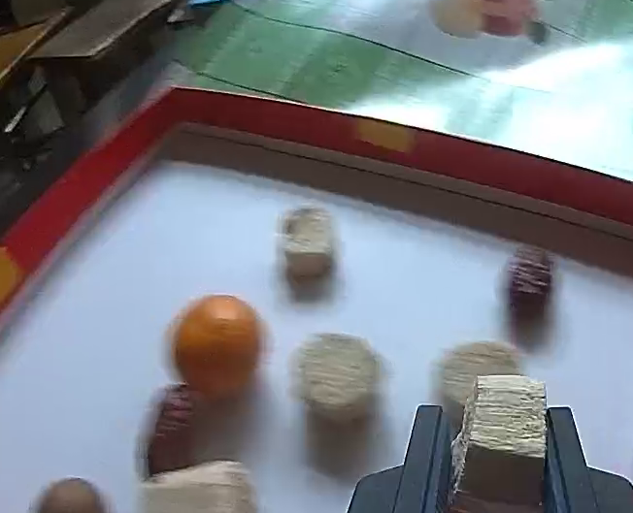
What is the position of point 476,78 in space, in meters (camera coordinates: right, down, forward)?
(0.089, -0.105, 0.329)

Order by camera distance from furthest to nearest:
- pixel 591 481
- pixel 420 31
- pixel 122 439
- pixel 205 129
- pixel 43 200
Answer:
pixel 420 31, pixel 205 129, pixel 43 200, pixel 122 439, pixel 591 481

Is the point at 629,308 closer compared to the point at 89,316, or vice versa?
the point at 629,308

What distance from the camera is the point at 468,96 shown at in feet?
1.04

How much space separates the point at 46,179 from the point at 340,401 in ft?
0.83

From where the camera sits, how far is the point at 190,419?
0.591 ft

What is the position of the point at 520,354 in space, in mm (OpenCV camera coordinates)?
(69, 34, 195)

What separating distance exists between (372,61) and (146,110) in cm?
13.4

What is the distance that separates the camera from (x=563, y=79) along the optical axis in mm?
318

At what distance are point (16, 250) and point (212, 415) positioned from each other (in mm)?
126

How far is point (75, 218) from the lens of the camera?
0.902 ft

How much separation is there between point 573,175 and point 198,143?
191 mm

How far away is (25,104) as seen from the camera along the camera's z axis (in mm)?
1341

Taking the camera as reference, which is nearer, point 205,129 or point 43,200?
point 43,200

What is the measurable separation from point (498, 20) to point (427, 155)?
0.518 feet

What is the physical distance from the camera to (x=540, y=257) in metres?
0.21

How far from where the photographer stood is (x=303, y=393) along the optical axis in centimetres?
17.9

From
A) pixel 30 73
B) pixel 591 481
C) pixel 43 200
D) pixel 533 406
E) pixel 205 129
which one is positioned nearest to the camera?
pixel 591 481

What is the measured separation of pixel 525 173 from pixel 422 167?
1.84 inches

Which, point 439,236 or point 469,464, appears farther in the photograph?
point 439,236

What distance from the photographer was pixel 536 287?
197 mm

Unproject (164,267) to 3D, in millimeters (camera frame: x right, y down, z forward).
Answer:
(-66, 4, 254)

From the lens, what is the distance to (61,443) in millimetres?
202
